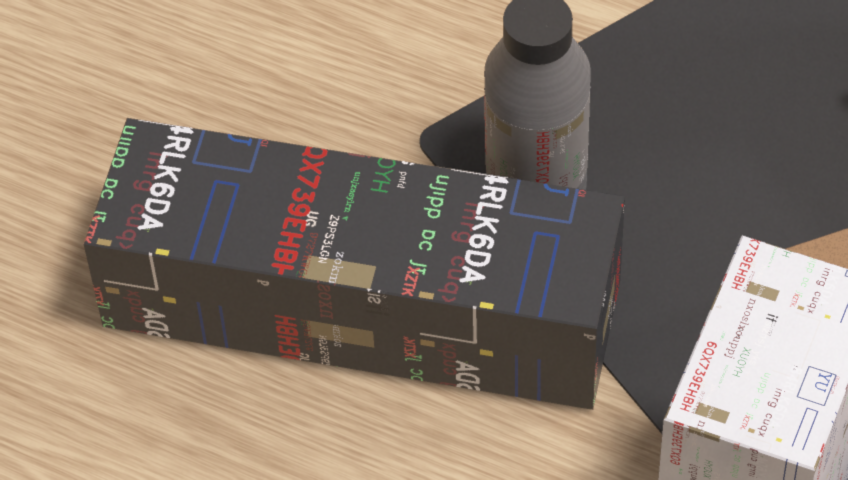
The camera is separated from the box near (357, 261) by 118cm.
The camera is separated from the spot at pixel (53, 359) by 124cm.
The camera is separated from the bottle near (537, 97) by 120cm.
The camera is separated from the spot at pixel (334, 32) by 134cm.
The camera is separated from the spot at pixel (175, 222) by 119cm.
